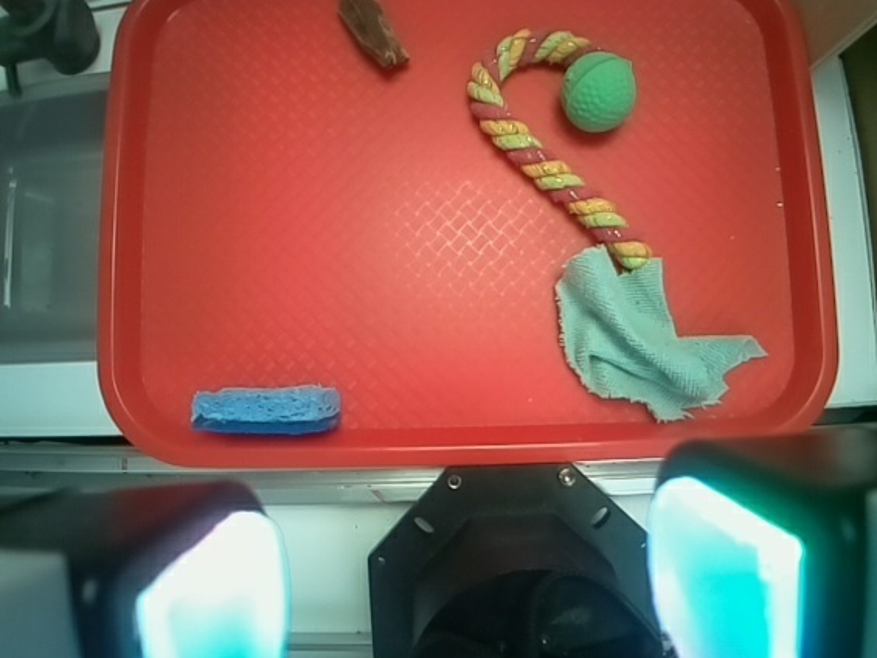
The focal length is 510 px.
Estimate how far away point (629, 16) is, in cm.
30.4
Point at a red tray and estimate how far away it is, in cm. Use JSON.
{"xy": [140, 267], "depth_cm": 28.8}
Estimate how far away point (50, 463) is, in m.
0.285
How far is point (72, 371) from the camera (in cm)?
28.8
